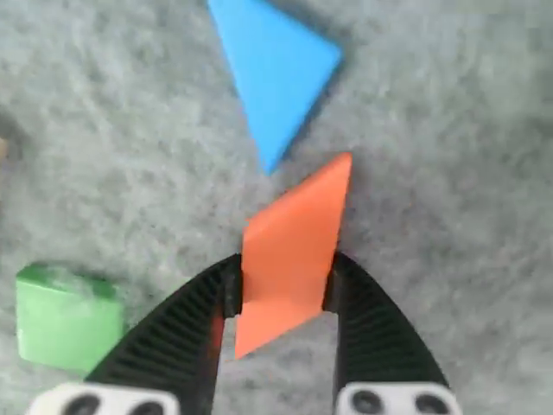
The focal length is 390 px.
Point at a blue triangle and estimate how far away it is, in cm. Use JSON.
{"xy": [276, 66], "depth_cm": 8.2}
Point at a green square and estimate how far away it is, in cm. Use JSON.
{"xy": [66, 329], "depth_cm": 12.5}
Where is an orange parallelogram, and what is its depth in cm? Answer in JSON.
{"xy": [294, 241], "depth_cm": 10.5}
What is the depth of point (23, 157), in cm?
10.4
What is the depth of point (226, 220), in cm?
10.8
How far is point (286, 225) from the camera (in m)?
0.10
